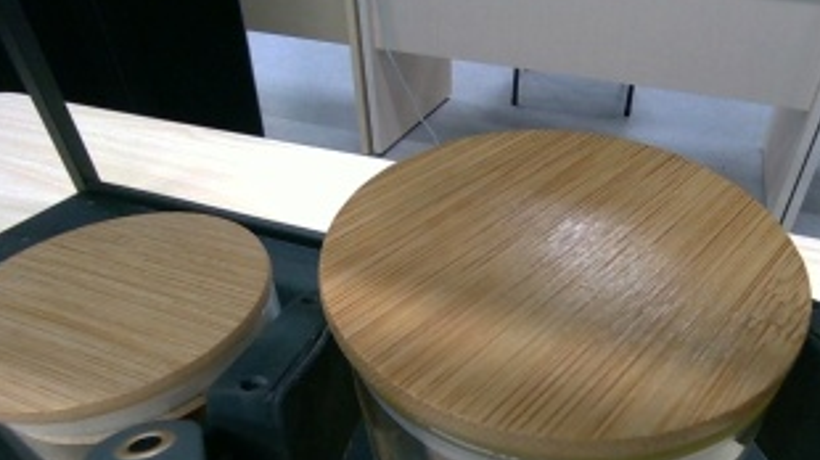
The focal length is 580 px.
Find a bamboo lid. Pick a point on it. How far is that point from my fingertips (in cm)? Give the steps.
Where the fingertips would meet: at (542, 325), depth ≈ 11.2 cm
Bamboo lid: at (564, 284), depth ≈ 6.5 cm
Ahead = object depth - fingertip depth = 6.5 - 11.2 = -4.7 cm
Right of the fingertips ≈ -0.1 cm
Down from the fingertips ≈ -0.8 cm
Distance = sqrt(ahead^2 + right^2 + down^2) = sqrt((-4.7)^2 + (-0.1)^2 + (-0.8)^2) = 4.8 cm
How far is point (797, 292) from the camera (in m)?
0.07
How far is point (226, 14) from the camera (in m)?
1.21
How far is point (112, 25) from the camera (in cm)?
102.4
